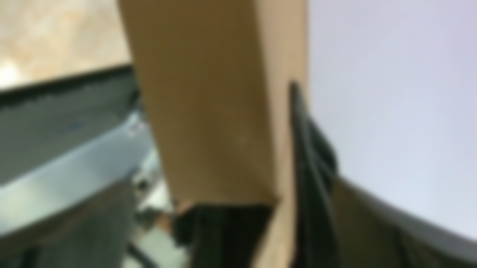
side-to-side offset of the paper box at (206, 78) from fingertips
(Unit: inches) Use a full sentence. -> Measured sideways from the fingers, the position of the paper box at (206, 78) is 0.3 inches to the left.
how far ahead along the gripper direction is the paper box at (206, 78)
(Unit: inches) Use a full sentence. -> Along where the gripper points, the separation between its tips and the paper box at (206, 78) is 0.6 inches.
